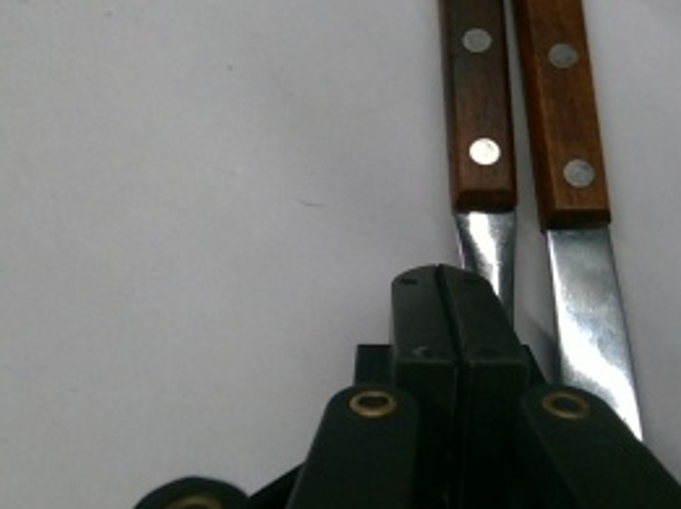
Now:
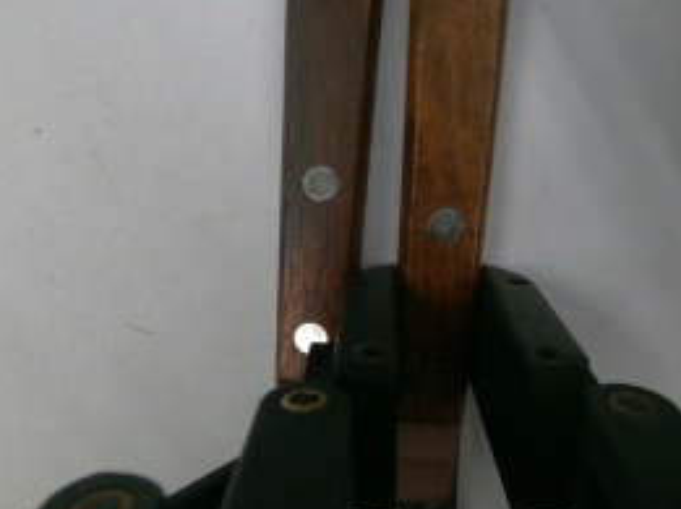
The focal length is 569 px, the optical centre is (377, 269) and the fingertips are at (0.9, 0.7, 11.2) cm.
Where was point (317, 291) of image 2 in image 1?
[485, 114]
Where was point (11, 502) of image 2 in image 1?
[171, 404]
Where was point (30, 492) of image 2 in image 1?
[192, 389]
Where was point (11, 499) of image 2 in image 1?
[172, 401]
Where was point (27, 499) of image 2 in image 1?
[187, 401]
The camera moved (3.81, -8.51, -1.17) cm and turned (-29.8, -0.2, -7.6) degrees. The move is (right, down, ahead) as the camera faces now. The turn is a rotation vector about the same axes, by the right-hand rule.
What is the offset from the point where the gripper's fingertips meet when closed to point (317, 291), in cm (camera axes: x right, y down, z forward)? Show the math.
Match in image 1: (485, 114)
Lens distortion: small
Without the rotation = (485, 114) rotated by (29.8, 0.2, 7.6) degrees = (577, -274)
Disparity in y = -274 - 291 = -565 px
Pixels from centre = -274 - 269 = -543 px
Depth = (focal length * move down - pixels from centre * move ahead) / disparity = (569 * (-8.51) - (-543) * (-1.17)) / (-565) = (-4842.19 - 635.31) / (-565) = -5477.5 / (-565) = 9.7 cm
Right of the camera = (x - centre x) * depth / focal length = (317 - 377) * 9.7 / 569 = -1.0 cm
Down from the camera = (y - centre y) * depth / focal length = (291 - 269) * 9.7 / 569 = 0.4 cm
Offset = (right, down, depth) - fingertips = (-1.0, 0.4, 9.7) - (0.9, 0.7, 11.2) = (-1.9, -0.3, -1.5) cm
Would the fingertips close on that exact spot? yes
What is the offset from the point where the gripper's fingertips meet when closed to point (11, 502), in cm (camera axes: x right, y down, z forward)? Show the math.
Match in image 1: (171, 404)
Lens distortion: small
Without the rotation = (171, 404) rotated by (29.8, 0.2, 7.6) degrees = (172, 72)
Disparity in y = 72 - 502 = -430 px
Pixels from centre = 72 - 269 = -197 px
Depth = (focal length * move down - pixels from centre * move ahead) / disparity = (569 * (-8.51) - (-197) * (-1.17)) / (-430) = (-4842.19 - 230.49) / (-430) = -5072.68 / (-430) = 11.8 cm
Right of the camera = (x - centre x) * depth / focal length = (11 - 377) * 11.8 / 569 = -7.6 cm
Down from the camera = (y - centre y) * depth / focal length = (502 - 269) * 11.8 / 569 = 4.8 cm
Offset = (right, down, depth) - fingertips = (-7.6, 4.8, 11.8) - (0.9, 0.7, 11.2) = (-8.5, 4.1, 0.6) cm
Would the fingertips close on that exact spot? no
